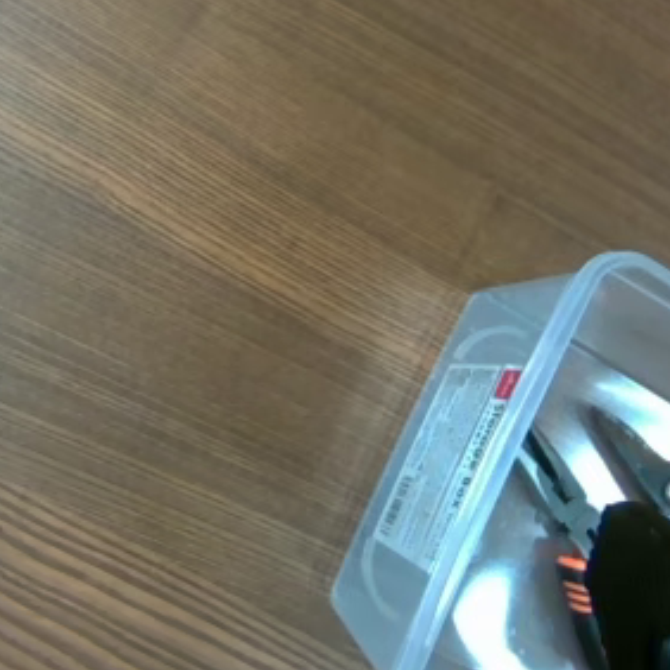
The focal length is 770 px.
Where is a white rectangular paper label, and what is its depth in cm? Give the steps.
Position in the image: (476, 390)
Opposite edges: (402, 554), (486, 367)
Apparent size = √((486 - 402)² + (554 - 367)²) = 205 px
Physical size ≈ 7.7 cm
Distance = focal length · physical size / apparent size = 770 · 7.7 / 205 = 28.9 cm
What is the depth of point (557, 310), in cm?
26.6
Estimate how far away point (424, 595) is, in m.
0.25
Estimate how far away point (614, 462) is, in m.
0.37
